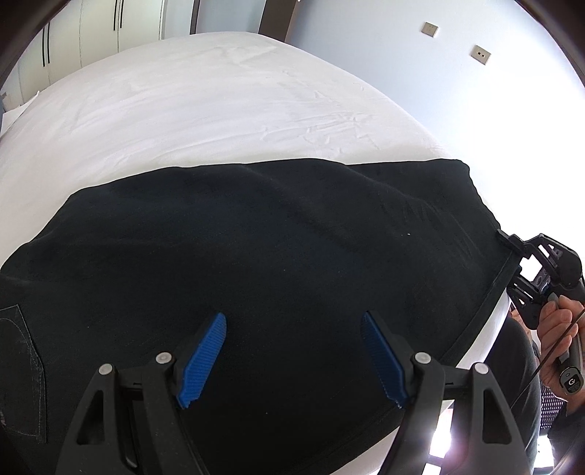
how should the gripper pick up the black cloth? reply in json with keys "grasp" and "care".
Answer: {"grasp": "pinch it by an edge or corner", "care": "lift slowly so it doesn't bunch up"}
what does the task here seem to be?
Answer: spreading or folding dark fabric
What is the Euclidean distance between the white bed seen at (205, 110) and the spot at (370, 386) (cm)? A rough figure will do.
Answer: 34
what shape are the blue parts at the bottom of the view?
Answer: they're long, tapered fingers that narrow toward rounded tips.
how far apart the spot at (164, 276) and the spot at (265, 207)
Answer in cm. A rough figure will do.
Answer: 9
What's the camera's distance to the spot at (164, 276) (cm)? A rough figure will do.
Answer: 12
